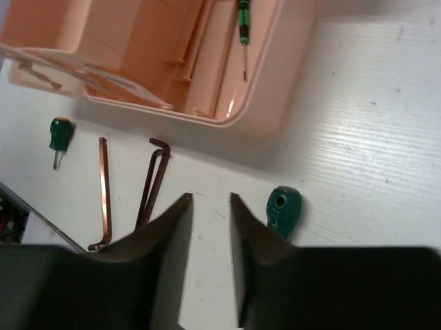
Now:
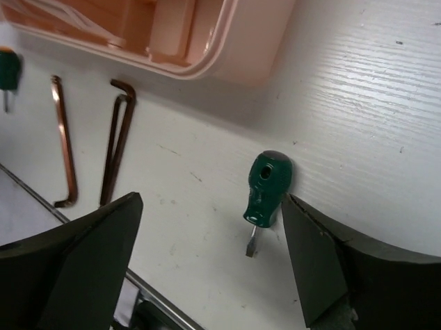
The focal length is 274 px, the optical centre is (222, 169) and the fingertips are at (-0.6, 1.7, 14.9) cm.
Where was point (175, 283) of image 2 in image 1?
[200, 315]
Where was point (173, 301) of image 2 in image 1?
out of view
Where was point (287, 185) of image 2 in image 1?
[298, 212]
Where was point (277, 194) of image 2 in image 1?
[290, 220]
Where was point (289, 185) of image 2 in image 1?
[299, 212]
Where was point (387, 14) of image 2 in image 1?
[361, 85]
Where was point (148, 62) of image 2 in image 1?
[194, 117]
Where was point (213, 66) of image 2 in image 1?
[242, 117]
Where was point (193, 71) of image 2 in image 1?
[227, 122]
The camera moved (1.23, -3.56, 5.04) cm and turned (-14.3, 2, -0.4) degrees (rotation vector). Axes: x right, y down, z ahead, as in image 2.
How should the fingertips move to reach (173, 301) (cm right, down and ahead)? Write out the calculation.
Match in image 1: out of view, so can't triangulate
Depth by eye: about 29.6 cm
Right of the camera: about -5.4 cm
Down from the camera: about 14.5 cm
Offset = (right, down, depth) - fingertips = (-5.4, 14.5, 29.6) - (-0.6, 1.7, 14.9) = (-4.8, 12.8, 14.7) cm
Between the fingers? no
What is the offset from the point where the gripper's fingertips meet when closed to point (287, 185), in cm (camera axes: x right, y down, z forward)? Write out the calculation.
Match in image 1: (298, 212)
Lens distortion: small
With the camera's turn undone = (298, 212) rotated by (14.3, -2, 0.4) degrees = (287, 144)
Disparity in y = 144 - 185 = -41 px
Pixels from centre = 144 - 169 = -25 px
Depth = (focal length * move down - pixels from centre * move ahead) / disparity = (274 * (-3.56) - (-25) * 5.04) / (-41) = (-975.44 - (-126)) / (-41) = -849.44 / (-41) = 20.7 cm
Right of the camera = (x - centre x) * depth / focal length = (287 - 222) * 20.7 / 274 = 4.9 cm
Down from the camera = (y - centre y) * depth / focal length = (185 - 169) * 20.7 / 274 = 1.2 cm
Offset = (right, down, depth) - fingertips = (4.9, 1.2, 20.7) - (-0.6, 1.7, 14.9) = (5.5, -0.5, 5.8) cm
Between the fingers? no
